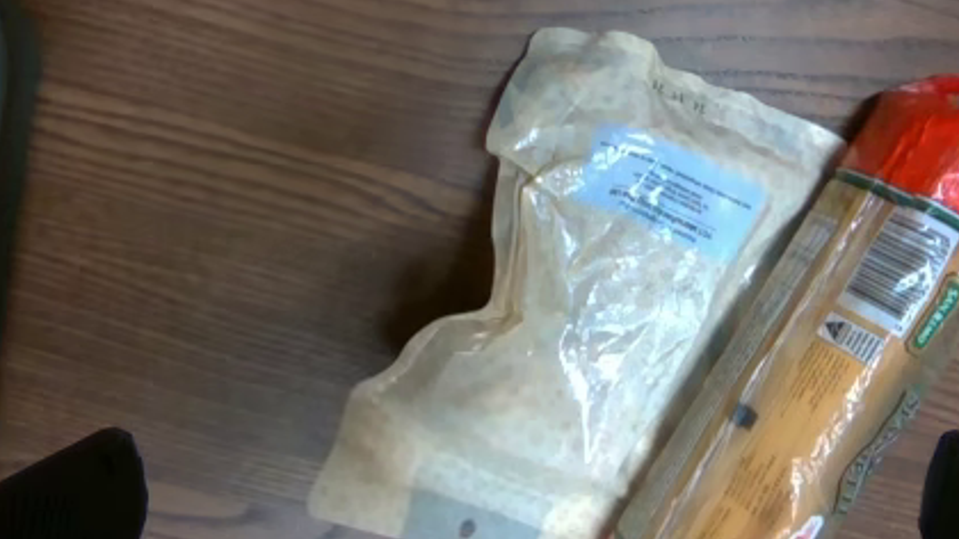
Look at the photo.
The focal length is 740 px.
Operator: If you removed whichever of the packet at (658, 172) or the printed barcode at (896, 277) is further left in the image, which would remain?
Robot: The printed barcode.
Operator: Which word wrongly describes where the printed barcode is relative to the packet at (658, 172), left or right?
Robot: Left.
